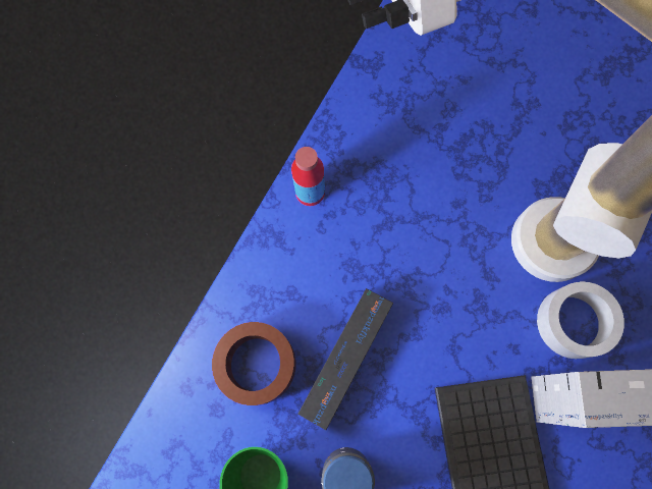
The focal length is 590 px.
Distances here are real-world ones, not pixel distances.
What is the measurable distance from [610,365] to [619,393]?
0.622 feet

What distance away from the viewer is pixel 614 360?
33.92 inches

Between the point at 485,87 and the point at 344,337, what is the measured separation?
0.476 metres

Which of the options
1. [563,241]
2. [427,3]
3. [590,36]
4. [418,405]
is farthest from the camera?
[590,36]

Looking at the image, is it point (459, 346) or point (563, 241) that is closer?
point (563, 241)

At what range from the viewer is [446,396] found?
83.5 cm

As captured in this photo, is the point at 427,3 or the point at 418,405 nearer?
the point at 427,3

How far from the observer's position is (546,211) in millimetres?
883

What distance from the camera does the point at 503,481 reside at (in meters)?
0.807

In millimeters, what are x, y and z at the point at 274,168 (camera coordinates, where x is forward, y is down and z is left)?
(1885, -241, 164)

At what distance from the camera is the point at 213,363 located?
82.1 cm

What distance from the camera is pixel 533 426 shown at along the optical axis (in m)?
0.827

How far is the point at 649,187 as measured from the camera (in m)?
0.585

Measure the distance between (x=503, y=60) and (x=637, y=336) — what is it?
484mm

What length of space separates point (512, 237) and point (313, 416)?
1.302ft

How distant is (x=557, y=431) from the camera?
0.838 metres

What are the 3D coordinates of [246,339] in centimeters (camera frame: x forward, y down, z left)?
(85.9, 13.8, 11.6)
